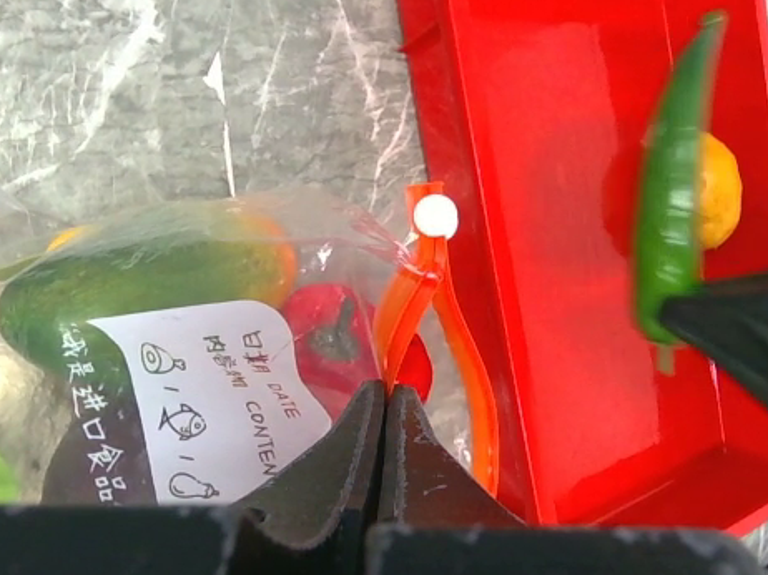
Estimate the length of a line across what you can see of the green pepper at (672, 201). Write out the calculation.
Physical size ≈ 14.4 cm
Edges: (658, 342), (688, 45)
Apparent size = √((688 − 658)² + (342 − 45)²) = 299 px
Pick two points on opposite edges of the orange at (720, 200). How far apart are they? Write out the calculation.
Physical size ≈ 7.4 cm
Edges: (719, 245), (723, 145)
Apparent size = √((723 − 719)² + (245 − 145)²) = 100 px
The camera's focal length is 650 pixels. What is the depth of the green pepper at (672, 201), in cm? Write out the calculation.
Distance = focal length × physical size ÷ apparent size = 650 × 14.4 ÷ 299 = 31.3 cm
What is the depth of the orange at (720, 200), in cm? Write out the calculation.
Distance = focal length × physical size ÷ apparent size = 650 × 7.4 ÷ 100 = 48.1 cm
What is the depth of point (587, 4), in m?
0.48
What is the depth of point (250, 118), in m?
0.36
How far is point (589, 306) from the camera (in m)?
0.48
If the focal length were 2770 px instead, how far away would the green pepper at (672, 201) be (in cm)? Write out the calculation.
Distance = focal length × physical size ÷ apparent size = 2770 × 14.4 ÷ 299 = 133.4 cm
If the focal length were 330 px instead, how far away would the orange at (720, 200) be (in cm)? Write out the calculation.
Distance = focal length × physical size ÷ apparent size = 330 × 7.4 ÷ 100 = 24.4 cm
